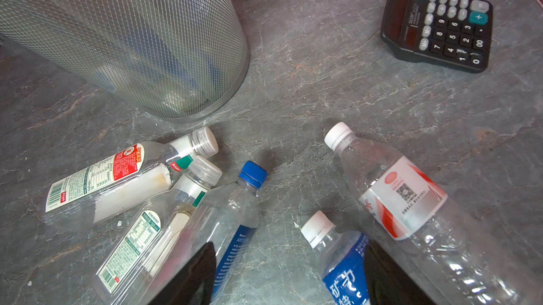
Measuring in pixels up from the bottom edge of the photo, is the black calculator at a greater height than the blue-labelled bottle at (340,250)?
yes
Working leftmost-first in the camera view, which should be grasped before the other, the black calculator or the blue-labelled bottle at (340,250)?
the blue-labelled bottle
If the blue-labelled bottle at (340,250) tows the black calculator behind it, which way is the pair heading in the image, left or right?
left
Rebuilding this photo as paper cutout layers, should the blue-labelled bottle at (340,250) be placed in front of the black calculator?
yes
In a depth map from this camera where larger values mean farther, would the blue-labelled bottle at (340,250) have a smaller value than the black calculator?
yes
